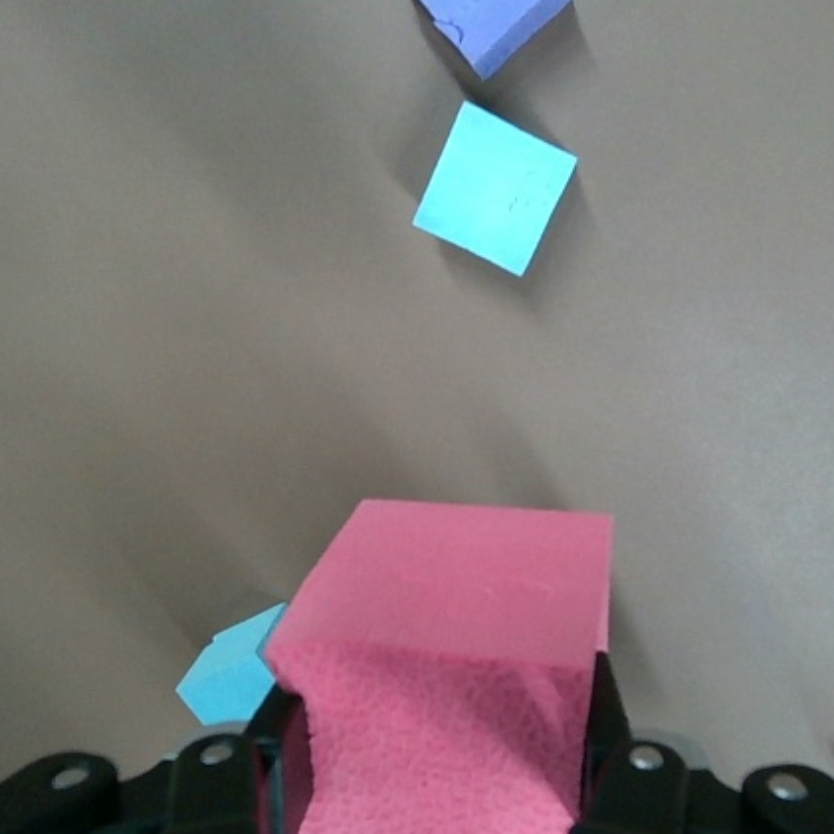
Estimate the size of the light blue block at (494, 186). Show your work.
True span ~ 5.9 cm
Opposite edges: (465, 248), (521, 132)
Apparent span = sqrt((521 - 465)**2 + (248 - 132)**2) = 129 px
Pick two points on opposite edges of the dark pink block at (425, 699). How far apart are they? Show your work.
True span ~ 5.1 cm
Opposite edges: (301, 693), (586, 708)
Apparent span = sqrt((586 - 301)**2 + (708 - 693)**2) = 285 px
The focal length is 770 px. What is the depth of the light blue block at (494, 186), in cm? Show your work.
Distance from the camera = focal length * true span / apparent span = 770 * 5.9 / 129 = 35.2 cm
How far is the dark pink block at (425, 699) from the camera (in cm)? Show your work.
Distance from the camera = focal length * true span / apparent span = 770 * 5.1 / 285 = 13.8 cm
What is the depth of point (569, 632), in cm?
13.2
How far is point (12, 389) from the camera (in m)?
0.470
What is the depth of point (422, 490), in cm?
47.4
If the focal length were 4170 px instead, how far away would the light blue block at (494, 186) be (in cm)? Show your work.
Distance from the camera = focal length * true span / apparent span = 4170 * 5.9 / 129 = 190.7 cm
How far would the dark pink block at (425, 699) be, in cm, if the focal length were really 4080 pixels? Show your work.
Distance from the camera = focal length * true span / apparent span = 4080 * 5.1 / 285 = 73.0 cm
